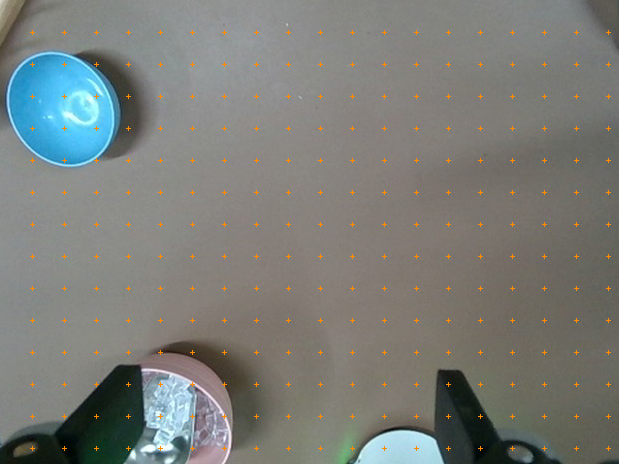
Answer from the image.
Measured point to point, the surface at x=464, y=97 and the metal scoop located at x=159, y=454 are 620 mm apart.
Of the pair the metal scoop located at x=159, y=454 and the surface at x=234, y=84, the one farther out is the metal scoop located at x=159, y=454.
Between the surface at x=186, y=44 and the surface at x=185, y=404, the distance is 481 mm.
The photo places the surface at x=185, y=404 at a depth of 708 mm.
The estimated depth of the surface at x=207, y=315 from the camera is 723 mm.
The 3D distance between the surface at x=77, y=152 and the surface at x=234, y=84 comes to 217 mm.
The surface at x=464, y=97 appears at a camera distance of 581 mm.
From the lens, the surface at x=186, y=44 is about 598 mm away.
